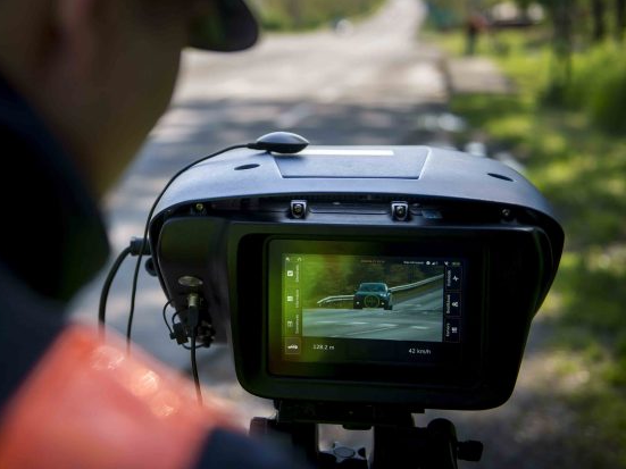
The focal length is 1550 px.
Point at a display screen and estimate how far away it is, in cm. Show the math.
Pixel: (367, 306)
Endpoints: (278, 301), (462, 308)
Size in pixels = √((462 − 278)² + (308 − 301)²) = 184 px
Real size ≈ 13.1 cm
Distance = focal length × real size / size in pixels = 1550 × 13.1 / 184 = 110.4 cm
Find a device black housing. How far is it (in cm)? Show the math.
Pixel: (361, 215)
Endpoints: (150, 235), (549, 279)
Size in pixels = √((549 − 150)² + (279 − 235)²) = 401 px
Real size ≈ 27.8 cm
Distance = focal length × real size / size in pixels = 1550 × 27.8 / 401 = 107.5 cm
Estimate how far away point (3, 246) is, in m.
0.658
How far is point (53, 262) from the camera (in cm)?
68.0
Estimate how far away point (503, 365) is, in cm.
109.3
